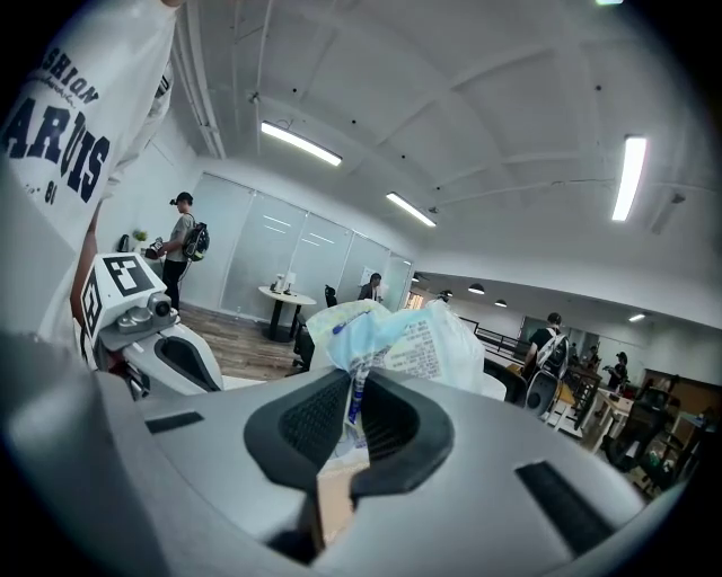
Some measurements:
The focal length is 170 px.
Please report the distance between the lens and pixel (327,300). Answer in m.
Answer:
3.15
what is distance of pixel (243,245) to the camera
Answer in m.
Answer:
2.72
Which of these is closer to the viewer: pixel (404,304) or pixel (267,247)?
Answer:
pixel (267,247)
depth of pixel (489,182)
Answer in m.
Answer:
2.34
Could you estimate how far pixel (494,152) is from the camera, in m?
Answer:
1.76
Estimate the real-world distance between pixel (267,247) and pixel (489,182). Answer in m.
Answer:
4.24
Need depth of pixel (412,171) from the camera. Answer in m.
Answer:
2.90
